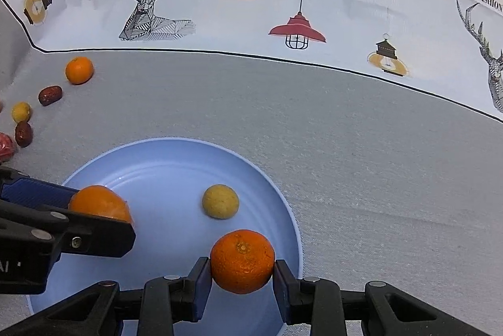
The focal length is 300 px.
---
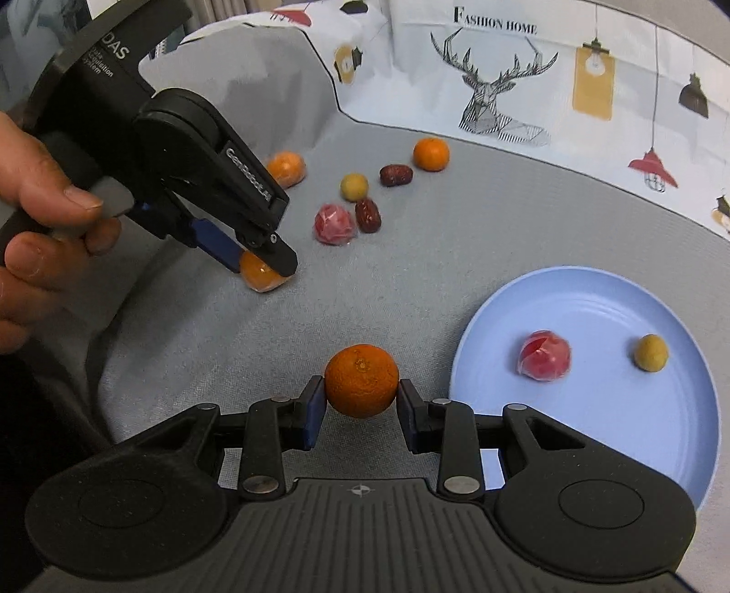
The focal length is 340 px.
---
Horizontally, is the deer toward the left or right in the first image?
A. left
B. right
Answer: A
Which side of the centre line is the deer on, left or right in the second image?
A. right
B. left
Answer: A
